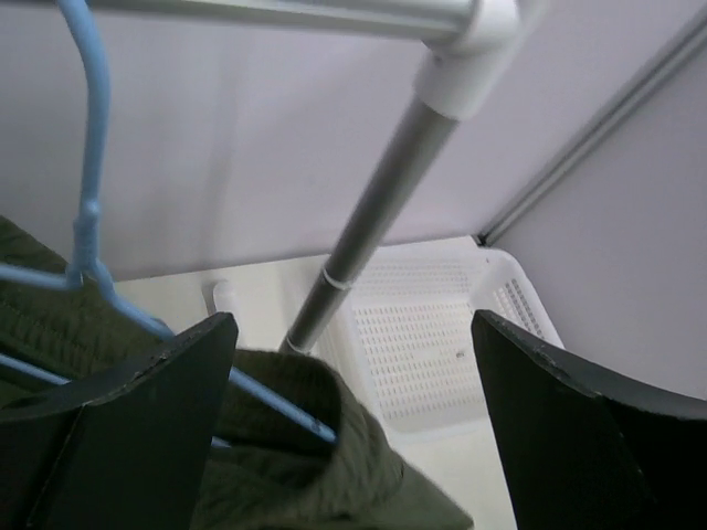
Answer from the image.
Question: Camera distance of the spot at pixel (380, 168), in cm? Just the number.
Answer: 18.7

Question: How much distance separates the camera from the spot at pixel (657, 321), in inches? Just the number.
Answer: 26.6

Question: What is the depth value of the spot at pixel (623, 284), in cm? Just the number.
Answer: 71.2

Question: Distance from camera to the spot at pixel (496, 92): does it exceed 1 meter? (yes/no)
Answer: No.

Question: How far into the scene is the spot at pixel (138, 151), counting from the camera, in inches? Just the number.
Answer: 15.6

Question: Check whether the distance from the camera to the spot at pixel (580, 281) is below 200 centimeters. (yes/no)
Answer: Yes.

